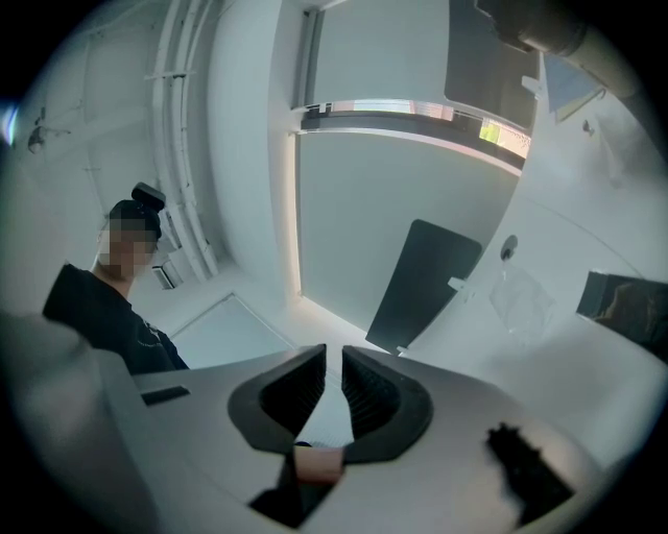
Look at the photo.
Input: Give the 3D distance separating the spot at (x=378, y=320) and the spot at (x=228, y=265). In cm, please. Roughly is fine. Digits only.
Output: 193
Input: Could you work out the distance between the spot at (x=304, y=170) and the spot at (x=333, y=321)? In cm, please. Roughly is fine. Digits only.
Output: 116
Input: Tell me the distance from the viewpoint to the spot at (x=325, y=402). In cm, please. Roughly is fine. Digits only.
Output: 85
Input: Compute the depth of the spot at (x=333, y=321) in camera coordinates. In cm, please. Roughly is fine. Digits only.
Output: 132
Input: Give me the depth of the spot at (x=378, y=320). In cm, please. Roughly is fine. Digits only.
Output: 79
Input: In this image, is the spot at (x=228, y=265) over 300 cm away from the camera?
Output: no
